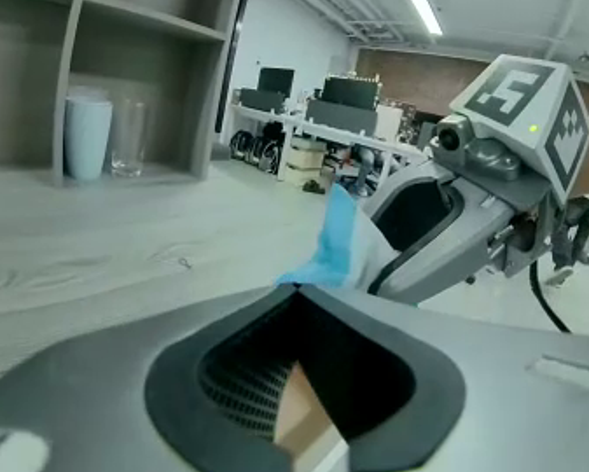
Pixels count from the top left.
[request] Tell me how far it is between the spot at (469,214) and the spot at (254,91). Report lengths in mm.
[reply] About 3466 millimetres
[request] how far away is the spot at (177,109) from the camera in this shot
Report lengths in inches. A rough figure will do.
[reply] About 19 inches
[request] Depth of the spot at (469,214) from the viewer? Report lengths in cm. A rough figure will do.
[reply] About 15 centimetres
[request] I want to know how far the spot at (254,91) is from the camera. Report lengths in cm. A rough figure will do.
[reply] About 302 centimetres
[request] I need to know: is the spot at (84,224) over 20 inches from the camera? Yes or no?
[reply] No
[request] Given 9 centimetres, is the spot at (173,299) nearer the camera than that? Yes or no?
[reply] No
